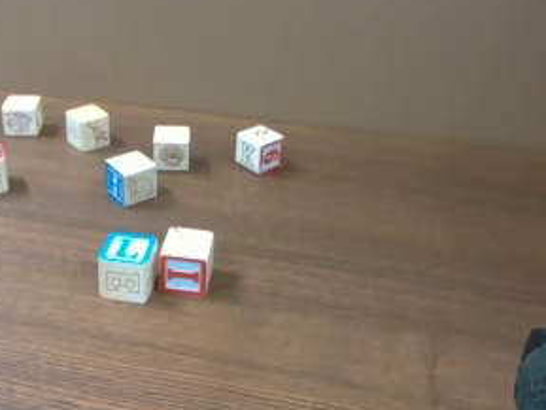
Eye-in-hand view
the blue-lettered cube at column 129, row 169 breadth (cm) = 3.8
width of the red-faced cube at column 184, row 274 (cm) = 3.1
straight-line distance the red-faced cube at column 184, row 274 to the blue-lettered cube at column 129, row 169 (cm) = 11.8
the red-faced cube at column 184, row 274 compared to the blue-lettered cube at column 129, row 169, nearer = red-faced cube
